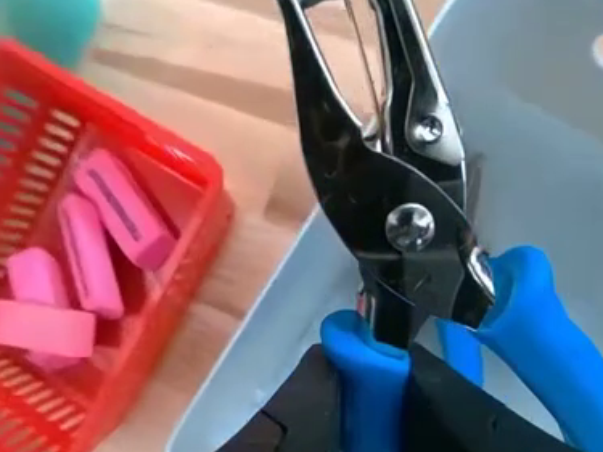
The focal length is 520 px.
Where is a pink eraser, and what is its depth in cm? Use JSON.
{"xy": [89, 254], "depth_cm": 23.2}
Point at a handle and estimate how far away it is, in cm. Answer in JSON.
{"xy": [531, 335], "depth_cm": 9.6}
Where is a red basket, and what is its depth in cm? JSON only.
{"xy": [20, 417], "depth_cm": 22.9}
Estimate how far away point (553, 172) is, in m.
0.206
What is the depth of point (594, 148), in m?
0.202
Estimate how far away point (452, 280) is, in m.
0.089
